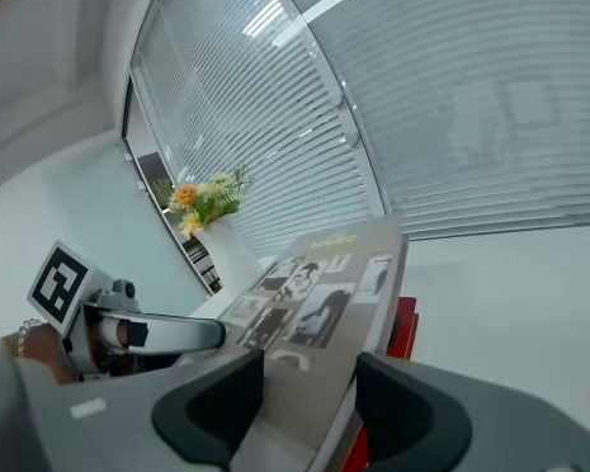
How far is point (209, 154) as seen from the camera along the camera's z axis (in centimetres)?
79.0

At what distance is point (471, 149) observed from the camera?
28.8 centimetres

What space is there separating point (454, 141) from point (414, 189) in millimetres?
139

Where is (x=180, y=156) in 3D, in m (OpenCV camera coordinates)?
(-0.618, -0.441, 0.945)

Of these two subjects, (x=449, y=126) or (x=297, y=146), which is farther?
(x=297, y=146)

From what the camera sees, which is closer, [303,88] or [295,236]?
[303,88]

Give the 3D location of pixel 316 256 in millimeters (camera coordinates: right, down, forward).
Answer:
(18, 17, 158)

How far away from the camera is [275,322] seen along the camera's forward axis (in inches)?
4.73

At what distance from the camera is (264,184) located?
0.68 m

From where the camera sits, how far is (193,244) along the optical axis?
213.4 cm

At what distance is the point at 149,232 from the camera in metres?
1.70

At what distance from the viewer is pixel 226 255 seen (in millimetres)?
335

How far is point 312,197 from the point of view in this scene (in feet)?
1.92

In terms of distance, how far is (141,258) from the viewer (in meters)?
1.62

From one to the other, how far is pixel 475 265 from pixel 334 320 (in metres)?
0.34

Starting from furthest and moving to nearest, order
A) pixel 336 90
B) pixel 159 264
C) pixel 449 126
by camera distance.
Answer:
pixel 159 264, pixel 336 90, pixel 449 126

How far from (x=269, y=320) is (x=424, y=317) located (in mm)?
244

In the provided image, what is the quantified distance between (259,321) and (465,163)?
1.546 feet

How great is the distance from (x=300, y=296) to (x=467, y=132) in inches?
17.68

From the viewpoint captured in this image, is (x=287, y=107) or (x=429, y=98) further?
(x=287, y=107)

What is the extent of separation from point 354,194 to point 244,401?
506 mm

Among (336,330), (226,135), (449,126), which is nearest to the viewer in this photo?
(336,330)

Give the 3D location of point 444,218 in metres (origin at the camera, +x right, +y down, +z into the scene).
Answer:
(0.349, -0.049, 0.378)
